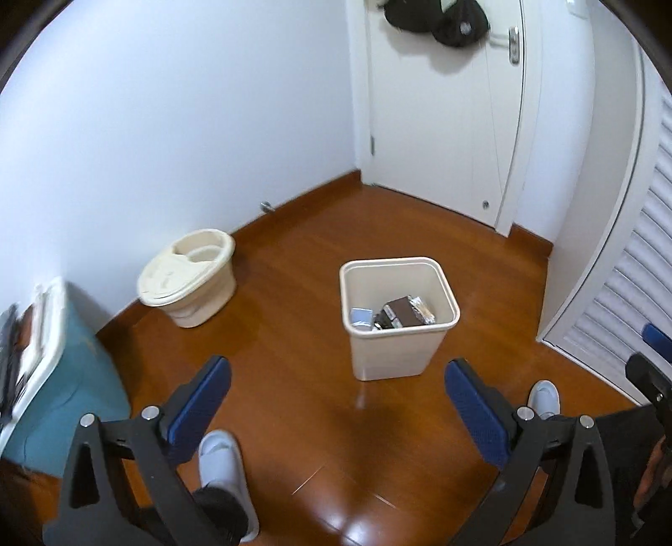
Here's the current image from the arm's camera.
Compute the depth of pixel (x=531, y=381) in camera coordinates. 0.618 metres
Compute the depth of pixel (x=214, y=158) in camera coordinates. 0.910 metres
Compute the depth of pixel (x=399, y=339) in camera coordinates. 0.522 metres
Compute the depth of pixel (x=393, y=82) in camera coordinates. 1.065 metres
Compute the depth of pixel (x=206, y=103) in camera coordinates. 0.739 metres
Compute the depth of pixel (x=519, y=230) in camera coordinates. 1.093 metres
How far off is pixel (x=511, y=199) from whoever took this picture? 1.047 metres
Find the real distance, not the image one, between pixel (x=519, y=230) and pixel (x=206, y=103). 1.605 metres
